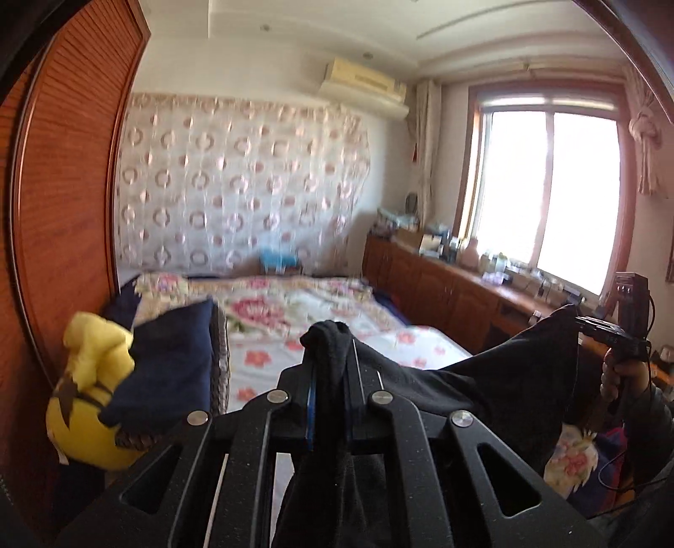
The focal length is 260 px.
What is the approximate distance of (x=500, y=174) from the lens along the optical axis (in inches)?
62.54

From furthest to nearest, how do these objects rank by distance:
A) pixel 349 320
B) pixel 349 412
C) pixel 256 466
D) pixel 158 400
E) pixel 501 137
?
pixel 501 137
pixel 349 320
pixel 158 400
pixel 349 412
pixel 256 466

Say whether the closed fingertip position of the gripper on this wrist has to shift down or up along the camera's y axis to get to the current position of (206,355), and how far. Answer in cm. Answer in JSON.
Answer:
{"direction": "down", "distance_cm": 7.7}

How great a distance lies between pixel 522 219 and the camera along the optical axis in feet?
4.776

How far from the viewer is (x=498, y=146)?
1556mm

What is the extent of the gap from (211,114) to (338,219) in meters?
1.444

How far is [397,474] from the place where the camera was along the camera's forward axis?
0.151 ft

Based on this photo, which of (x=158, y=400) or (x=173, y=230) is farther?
(x=173, y=230)

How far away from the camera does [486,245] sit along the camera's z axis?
5.627 ft

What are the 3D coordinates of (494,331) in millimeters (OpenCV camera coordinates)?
(975, 286, 1300)

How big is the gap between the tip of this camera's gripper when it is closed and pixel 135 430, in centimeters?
32.4

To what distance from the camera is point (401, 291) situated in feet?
6.710

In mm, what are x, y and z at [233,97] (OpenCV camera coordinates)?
(-757, -1465, 1559)

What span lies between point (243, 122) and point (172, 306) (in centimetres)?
152.2

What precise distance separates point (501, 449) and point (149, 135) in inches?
90.34

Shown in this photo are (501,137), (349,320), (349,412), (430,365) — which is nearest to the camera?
(349,412)

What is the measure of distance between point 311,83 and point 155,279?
6.387 ft

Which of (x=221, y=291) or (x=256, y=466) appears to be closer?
(x=256, y=466)

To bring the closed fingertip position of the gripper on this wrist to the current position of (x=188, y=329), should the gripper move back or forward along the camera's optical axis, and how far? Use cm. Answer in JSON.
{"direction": "forward", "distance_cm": 25.4}

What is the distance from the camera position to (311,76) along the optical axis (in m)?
1.709

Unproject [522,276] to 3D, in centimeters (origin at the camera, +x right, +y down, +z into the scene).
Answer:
(128.2, -4.9, 138.7)

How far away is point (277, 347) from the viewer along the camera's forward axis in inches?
21.05

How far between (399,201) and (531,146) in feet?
4.741

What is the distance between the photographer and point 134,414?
0.240 meters

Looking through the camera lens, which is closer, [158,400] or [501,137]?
[158,400]

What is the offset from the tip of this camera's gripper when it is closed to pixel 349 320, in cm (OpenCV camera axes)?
(9.3, 14.4, 111.9)

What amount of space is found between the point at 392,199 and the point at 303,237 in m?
0.975
